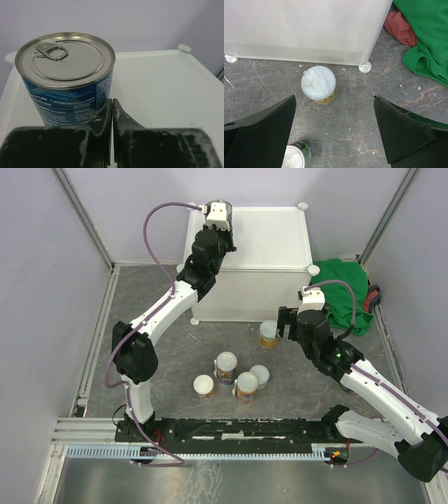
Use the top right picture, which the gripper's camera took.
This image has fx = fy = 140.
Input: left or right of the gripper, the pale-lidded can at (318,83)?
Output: Left
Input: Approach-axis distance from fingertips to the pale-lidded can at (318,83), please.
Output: 10 centimeters
